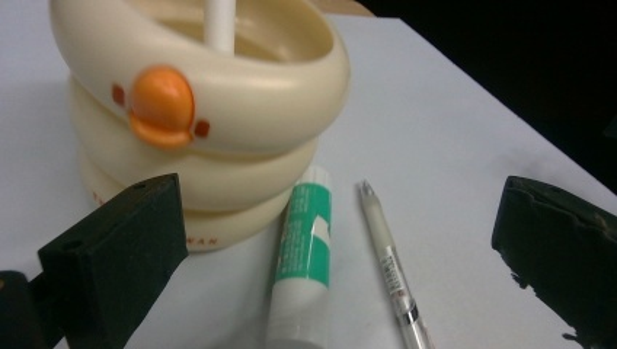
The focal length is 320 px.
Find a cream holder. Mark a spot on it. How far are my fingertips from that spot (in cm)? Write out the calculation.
Where the fingertips would meet: at (335, 196), depth ≈ 11.4 cm
Cream holder: at (200, 112), depth ≈ 8.4 cm
Ahead = object depth - fingertip depth = 8.4 - 11.4 = -3.0 cm
Right of the fingertips ≈ -3.8 cm
Down from the fingertips ≈ -2.4 cm
Total distance = sqrt(ahead^2 + right^2 + down^2) = sqrt((-3.0)^2 + (-3.8)^2 + (-2.4)^2) = 5.4 cm
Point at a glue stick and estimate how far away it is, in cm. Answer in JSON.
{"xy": [299, 306], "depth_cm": 12.7}
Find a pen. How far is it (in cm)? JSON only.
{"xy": [408, 319], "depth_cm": 16.2}
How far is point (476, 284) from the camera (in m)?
0.21
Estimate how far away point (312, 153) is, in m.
0.14
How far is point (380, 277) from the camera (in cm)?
18.2
